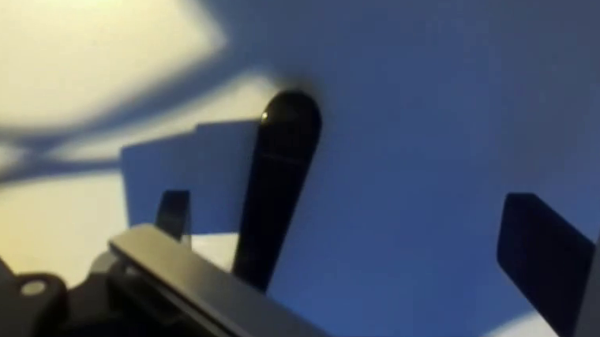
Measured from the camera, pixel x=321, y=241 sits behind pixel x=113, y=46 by 3 cm.
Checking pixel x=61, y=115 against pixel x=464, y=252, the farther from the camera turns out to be pixel x=464, y=252.
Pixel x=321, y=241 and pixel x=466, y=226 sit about 4 cm from each other.
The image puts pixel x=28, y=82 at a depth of 14 cm.
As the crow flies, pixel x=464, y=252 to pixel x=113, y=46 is 12 cm.
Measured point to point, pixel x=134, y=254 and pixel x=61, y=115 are 6 cm apart.
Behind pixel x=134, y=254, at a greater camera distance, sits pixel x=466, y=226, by 6 cm.
